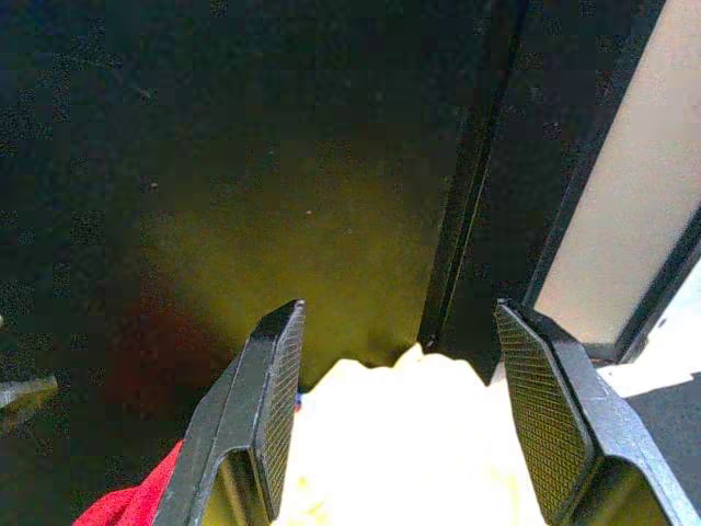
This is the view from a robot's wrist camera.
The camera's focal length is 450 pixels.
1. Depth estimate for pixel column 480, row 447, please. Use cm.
25.7
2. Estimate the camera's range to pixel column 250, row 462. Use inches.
2.7
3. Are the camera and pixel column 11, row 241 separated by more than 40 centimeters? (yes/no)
no
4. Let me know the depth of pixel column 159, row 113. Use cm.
22.3
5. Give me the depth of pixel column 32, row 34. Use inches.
7.4
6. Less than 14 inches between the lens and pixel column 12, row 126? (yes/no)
yes
